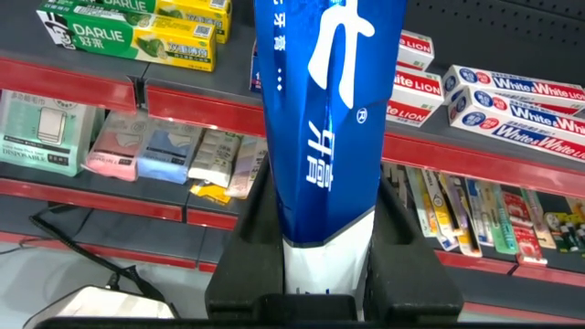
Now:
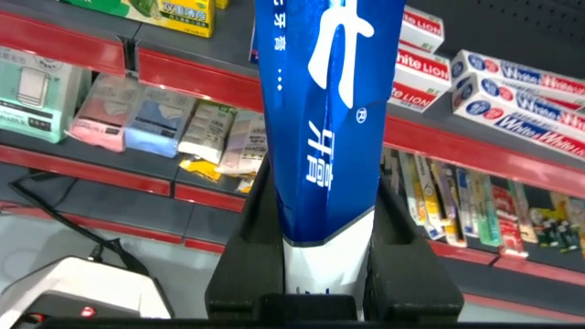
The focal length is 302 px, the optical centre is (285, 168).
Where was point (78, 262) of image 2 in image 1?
[96, 291]
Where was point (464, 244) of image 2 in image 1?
[480, 254]
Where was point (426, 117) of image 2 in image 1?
[423, 131]
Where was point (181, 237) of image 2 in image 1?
[195, 261]
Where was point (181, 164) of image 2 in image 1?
[191, 190]
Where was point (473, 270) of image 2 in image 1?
[494, 281]
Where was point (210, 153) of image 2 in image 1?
[219, 177]
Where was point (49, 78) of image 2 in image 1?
[66, 115]
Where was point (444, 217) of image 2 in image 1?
[456, 227]
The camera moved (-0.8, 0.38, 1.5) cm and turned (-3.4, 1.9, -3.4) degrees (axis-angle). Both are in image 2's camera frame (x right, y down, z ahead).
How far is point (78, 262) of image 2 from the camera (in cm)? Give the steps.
In image 1: (96, 291)
Lens distortion: small
With the camera's turn undone = (96, 291) rotated by (3.4, -1.9, 3.4) degrees = (79, 261)
Disparity in x = 79 - 78 = 1 px, too small to triangulate
Estimated depth ~ 87.3 cm
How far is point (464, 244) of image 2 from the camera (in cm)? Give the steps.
In image 1: (480, 254)
Lens distortion: small
With the camera's turn undone = (480, 254) rotated by (3.4, -1.9, 3.4) degrees = (459, 244)
Disparity in x = 459 - 464 = -5 px, too small to triangulate
Estimated depth ~ 77.6 cm
